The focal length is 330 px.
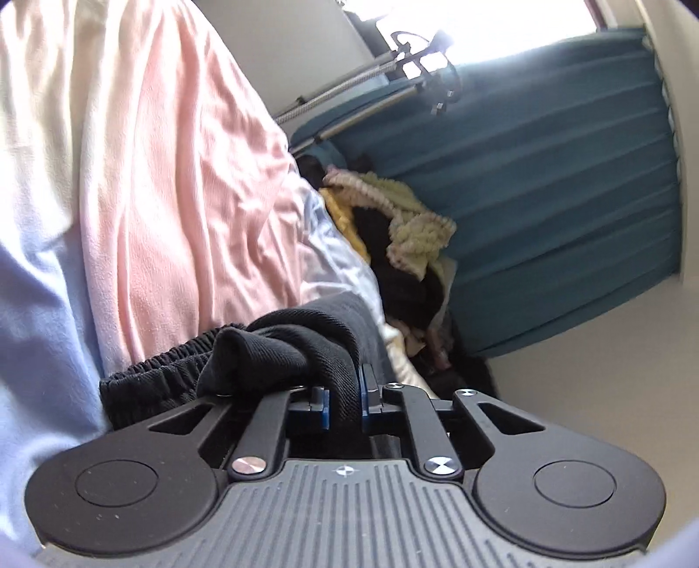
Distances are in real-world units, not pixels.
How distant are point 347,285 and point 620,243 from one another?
6.201 feet

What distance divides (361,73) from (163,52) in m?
0.963

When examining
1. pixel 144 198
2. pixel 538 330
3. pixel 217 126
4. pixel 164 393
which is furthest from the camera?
pixel 538 330

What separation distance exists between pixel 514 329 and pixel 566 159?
1071 millimetres

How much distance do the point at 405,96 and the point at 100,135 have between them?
1.048m

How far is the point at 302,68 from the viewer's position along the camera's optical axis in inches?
46.25

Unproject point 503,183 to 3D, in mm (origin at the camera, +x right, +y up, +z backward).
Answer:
(745, 515, -1343)

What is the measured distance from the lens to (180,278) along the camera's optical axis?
202 millimetres

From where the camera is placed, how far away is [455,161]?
52.08 inches

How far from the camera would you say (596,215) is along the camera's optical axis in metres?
1.331

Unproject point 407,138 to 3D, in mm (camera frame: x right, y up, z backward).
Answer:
(276, 672, -1295)

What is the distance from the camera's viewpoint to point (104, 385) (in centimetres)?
11.8

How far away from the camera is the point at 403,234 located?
1.178m

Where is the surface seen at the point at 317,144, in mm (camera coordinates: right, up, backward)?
(-96, 542, -1109)

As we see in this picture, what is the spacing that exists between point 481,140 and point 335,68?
712mm

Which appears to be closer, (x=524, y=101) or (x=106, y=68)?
(x=106, y=68)

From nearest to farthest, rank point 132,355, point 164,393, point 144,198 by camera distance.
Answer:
point 164,393 < point 132,355 < point 144,198

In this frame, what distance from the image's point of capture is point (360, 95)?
101.8 centimetres

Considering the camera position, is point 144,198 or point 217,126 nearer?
point 144,198

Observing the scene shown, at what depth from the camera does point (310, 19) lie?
104.8cm

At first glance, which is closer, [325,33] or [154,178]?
[154,178]

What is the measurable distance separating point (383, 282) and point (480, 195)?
0.711 m

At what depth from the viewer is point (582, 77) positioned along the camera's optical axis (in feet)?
3.128
